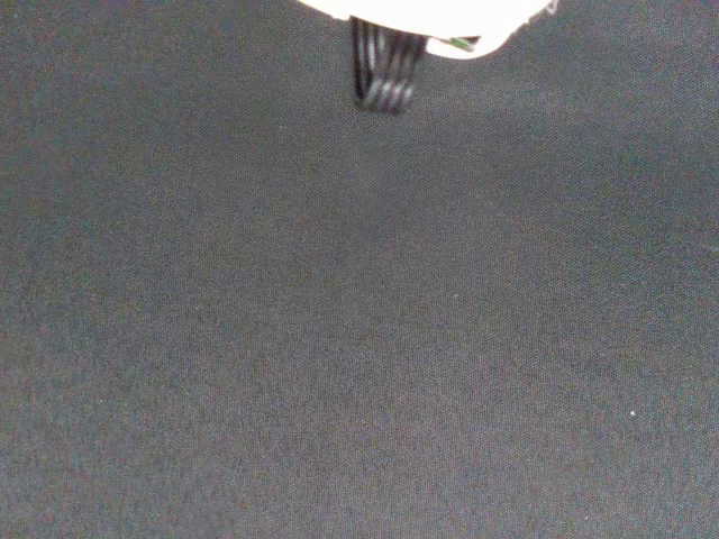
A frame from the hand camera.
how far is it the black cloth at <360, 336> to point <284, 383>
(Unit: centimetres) 3.1 cm.
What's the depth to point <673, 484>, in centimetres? 23.6 cm.
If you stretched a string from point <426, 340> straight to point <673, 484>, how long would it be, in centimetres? 9.8 cm.
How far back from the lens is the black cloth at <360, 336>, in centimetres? 23.1 cm.
